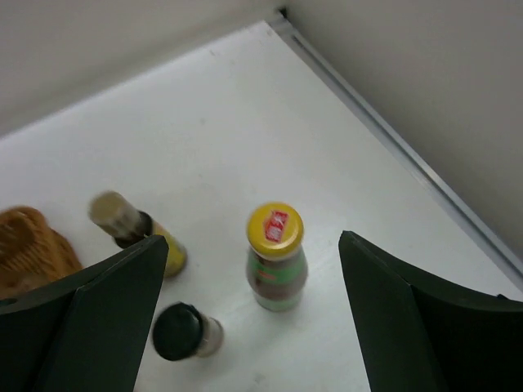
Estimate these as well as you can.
Please report the distance between the fingertips and the yellow-cap bottle @ (276, 255).
[1] 1.1 cm [2] 3.9 cm [3] 2.1 cm
Answer: [2] 3.9 cm
Am I, at my fingertips, closer than 23 cm to the oil bottle @ (135, 229)?
[1] Yes [2] No
Answer: [1] Yes
Horizontal alignment with the black-cap bottle @ (184, 331) requires moving which way, left or right?
[1] left [2] right
Answer: [1] left
